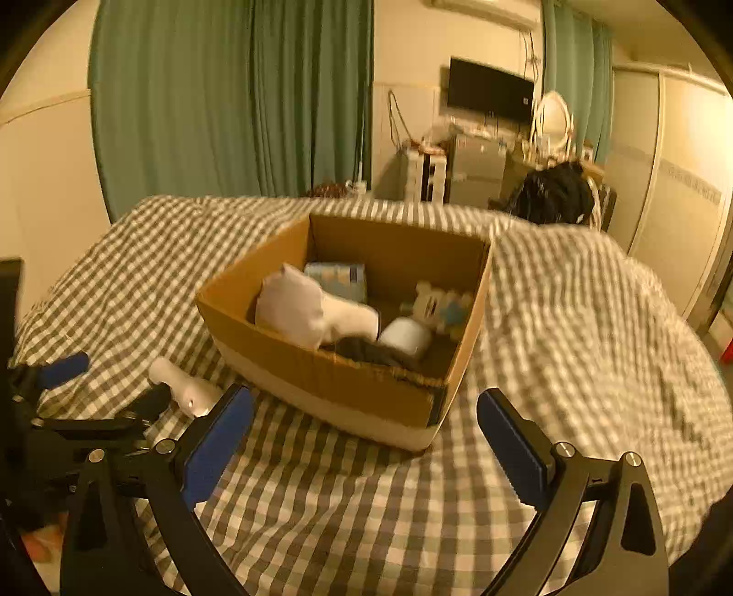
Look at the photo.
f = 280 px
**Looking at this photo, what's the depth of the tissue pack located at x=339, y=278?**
It's about 12.8 in away.

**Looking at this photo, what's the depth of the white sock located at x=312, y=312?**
It's about 10.3 in away.

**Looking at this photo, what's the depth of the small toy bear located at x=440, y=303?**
It's about 11.3 in away.

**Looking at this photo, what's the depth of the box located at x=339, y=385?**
It's about 6.5 in away.

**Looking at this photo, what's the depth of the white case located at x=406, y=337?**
It's about 11.0 in away.

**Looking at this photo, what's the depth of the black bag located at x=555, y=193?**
It's about 40.2 in away.

